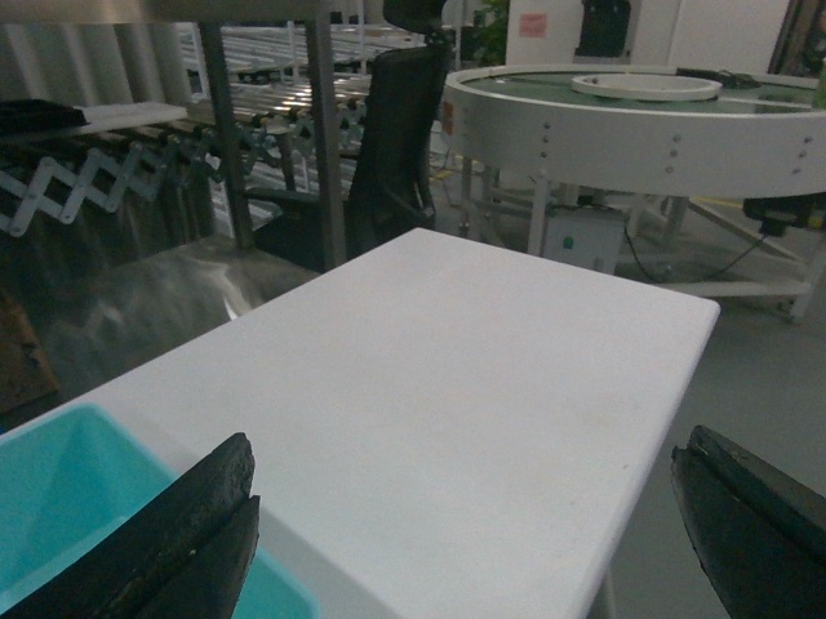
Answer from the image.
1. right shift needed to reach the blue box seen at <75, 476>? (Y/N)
N
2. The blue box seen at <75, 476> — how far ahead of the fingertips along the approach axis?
17.7 centimetres
